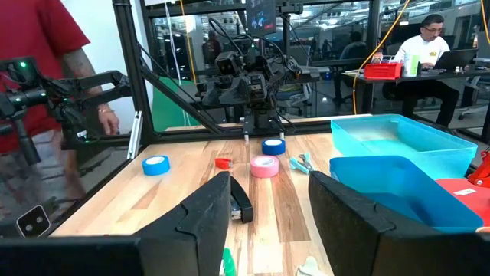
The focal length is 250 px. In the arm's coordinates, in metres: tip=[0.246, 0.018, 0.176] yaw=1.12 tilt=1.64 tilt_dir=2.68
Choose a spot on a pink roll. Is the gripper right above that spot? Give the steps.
Pink roll: at (266, 166)
Where the gripper would land: below the image
Error right in the image: about 0.009 m
Error up in the image: about 0.379 m
Image right, in the arm's axes = (cos(yaw), sin(yaw)) = (cos(1.12), sin(1.12)) = (0.436, 0.900)
Image up, in the arm's axes = (-sin(yaw), cos(yaw)) = (-0.900, 0.436)
Move = error right * image right + error up * image up = 0.009 * (0.436, 0.900) + 0.379 * (-0.900, 0.436) = (-0.337, 0.173) m
New position = tip + move = (0.246, 0.018) + (-0.337, 0.173) = (-0.091, 0.191) m
Distance to move = sqrt((-0.337)^2 + 0.173^2) = 0.379 m
Lined up (within 0.02 m)? 0.379 >= 0.02, so no
